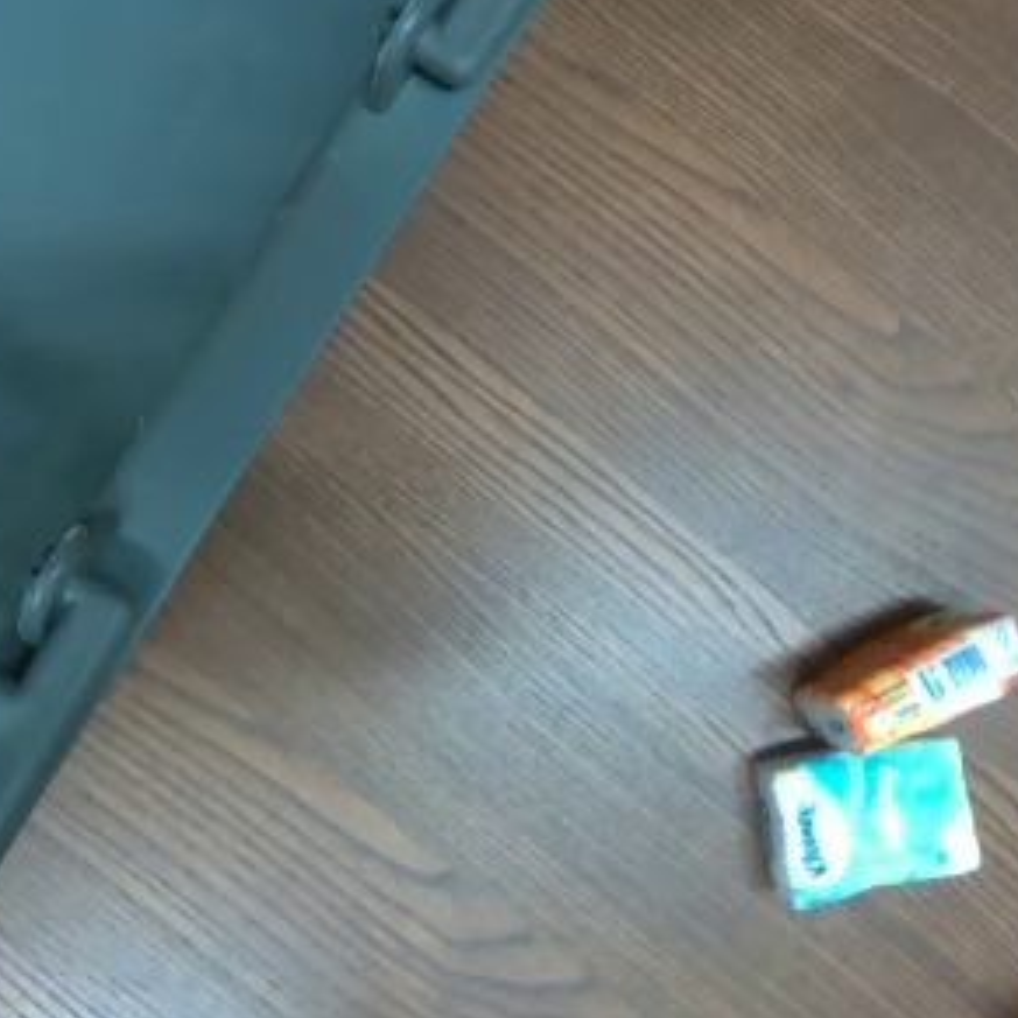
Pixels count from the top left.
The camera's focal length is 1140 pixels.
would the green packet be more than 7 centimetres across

no

